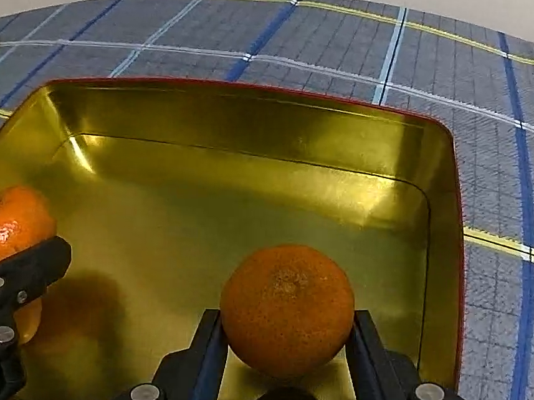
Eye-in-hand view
estimated width of the orange @ [286, 304]:
3.8 cm.
depth of the orange @ [286, 304]:
10.3 cm.
